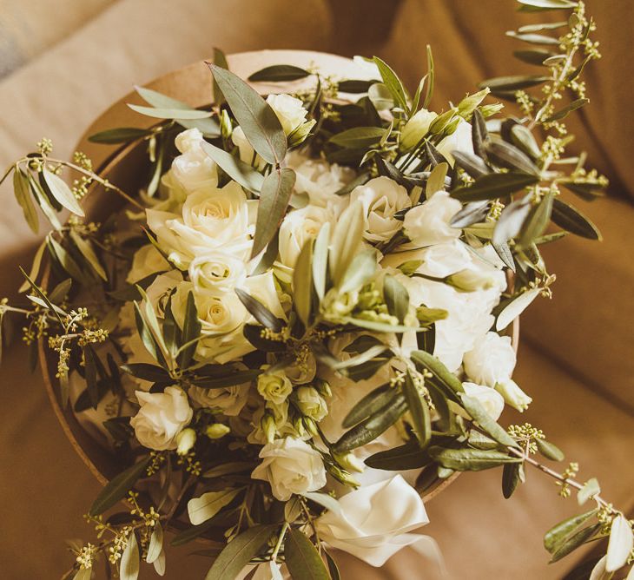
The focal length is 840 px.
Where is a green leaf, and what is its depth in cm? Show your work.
Location: (253, 115)
Edges: (211, 62), (282, 160)
Apparent span = sqrt((282 - 211)**2 + (160 - 62)**2) = 121 px
Real span ~ 6.5 cm
Depth = focal length * real span / apparent span = 840 * 6.5 / 121 = 45.1 cm
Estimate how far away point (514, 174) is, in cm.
41.7
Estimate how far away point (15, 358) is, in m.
0.662
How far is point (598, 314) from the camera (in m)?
0.648
